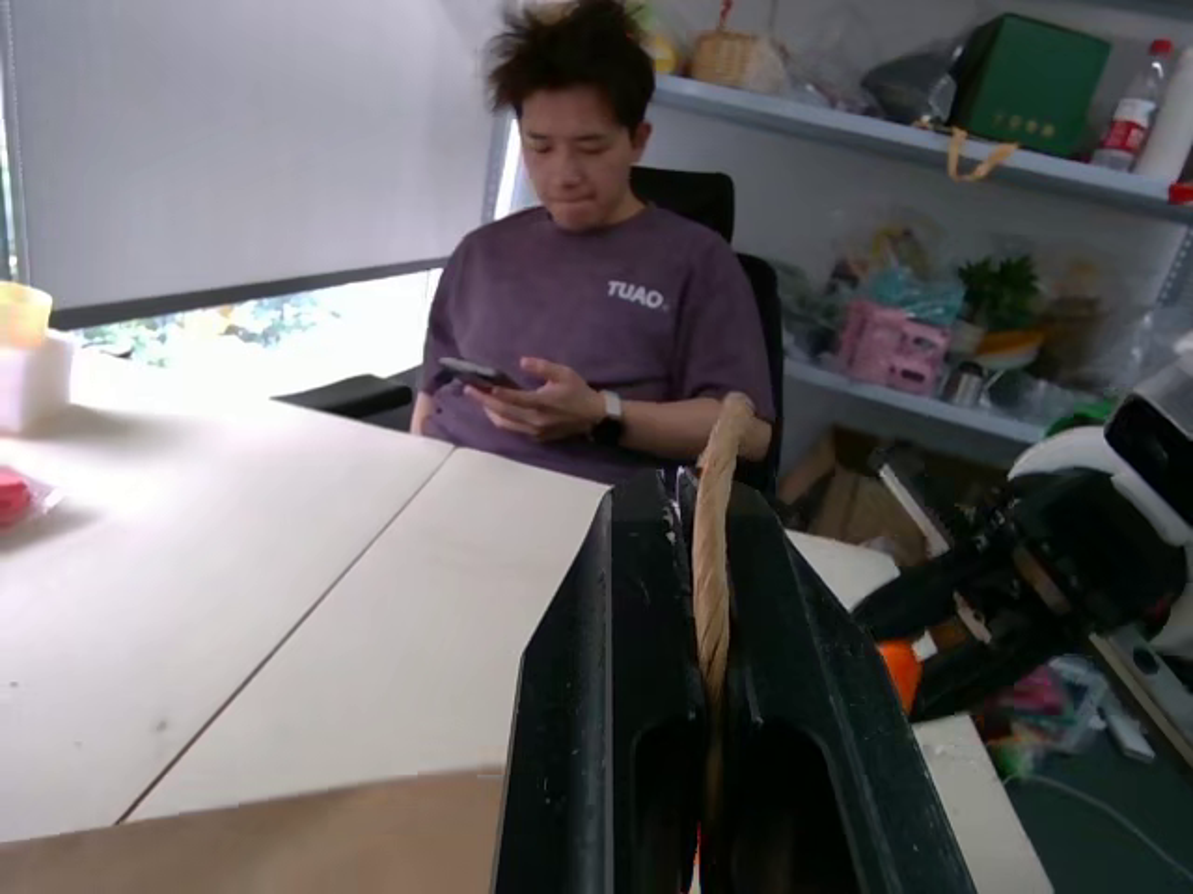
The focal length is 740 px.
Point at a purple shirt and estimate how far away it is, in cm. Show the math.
Pixel: (644, 306)
Edges: (425, 348), (762, 343)
Apparent span = sqrt((762 - 425)^2 + (348 - 343)^2) = 337 px
Physical span ≈ 45.3 cm
Distance = focal length * physical span / apparent span = 740 * 45.3 / 337 = 99.5 cm
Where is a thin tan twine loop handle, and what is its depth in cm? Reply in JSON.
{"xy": [718, 460], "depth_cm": 7.7}
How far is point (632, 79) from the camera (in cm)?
85.0
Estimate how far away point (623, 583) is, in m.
0.067
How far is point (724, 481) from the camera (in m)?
0.075
